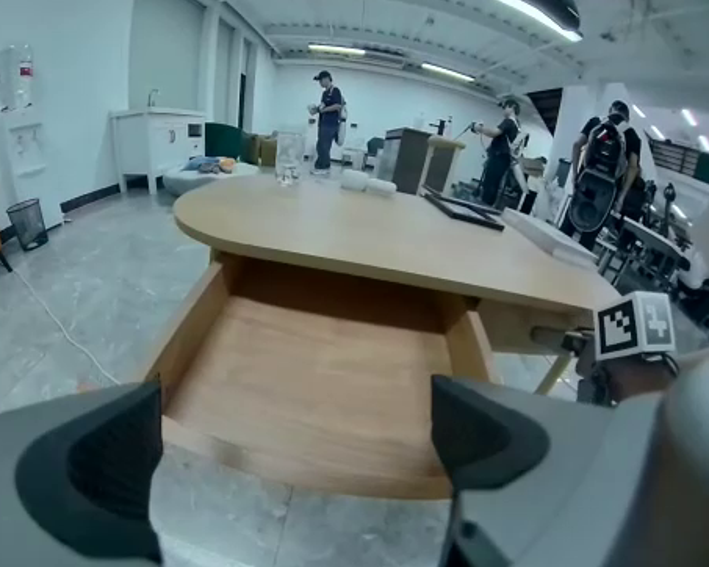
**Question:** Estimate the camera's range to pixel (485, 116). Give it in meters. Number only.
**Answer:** 5.010

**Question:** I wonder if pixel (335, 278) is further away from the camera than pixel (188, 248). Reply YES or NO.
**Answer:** NO.

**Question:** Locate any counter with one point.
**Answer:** (428, 243)

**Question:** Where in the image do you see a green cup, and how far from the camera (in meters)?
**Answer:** Not in this picture.

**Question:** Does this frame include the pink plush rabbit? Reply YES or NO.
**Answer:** NO.

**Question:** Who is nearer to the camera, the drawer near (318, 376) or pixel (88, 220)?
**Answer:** drawer near (318, 376)

